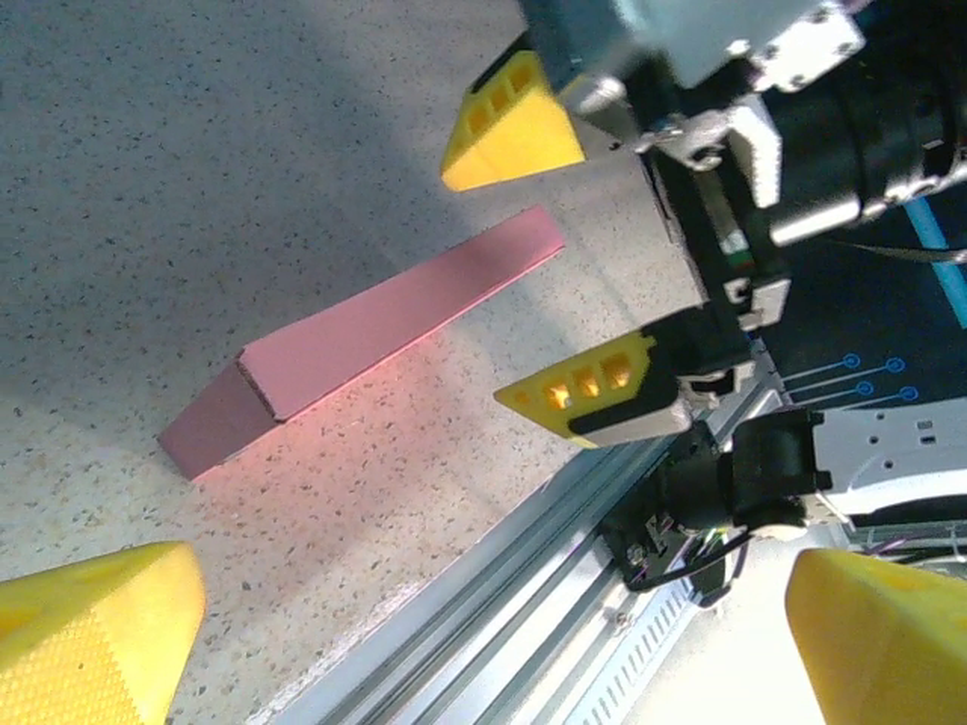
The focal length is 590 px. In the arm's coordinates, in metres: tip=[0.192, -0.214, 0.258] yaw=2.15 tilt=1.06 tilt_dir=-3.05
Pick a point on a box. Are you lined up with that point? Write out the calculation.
Box: at (363, 333)
Going straight down, the gripper lands at: (151, 600)
Gap right in the image ≈ 0.030 m
Gap up in the image ≈ 0.097 m
Image right, in the arm's axes = (cos(yaw), sin(yaw)) = (cos(2.15), sin(2.15)) = (-0.547, 0.837)
Image up, in the arm's axes = (-sin(yaw), cos(yaw)) = (-0.837, -0.547)
Move = gap right · image right + gap up · image up = 0.030 · (-0.547, 0.837) + 0.097 · (-0.837, -0.547) = (-0.098, -0.028) m
Goal = tip + move = (0.192, -0.214) + (-0.098, -0.028) = (0.094, -0.242) m
Length of the move = √((-0.098)² + (-0.028)²) = 0.102 m
Lined up (within 0.02 m)? 0.102 ≥ 0.02, so no
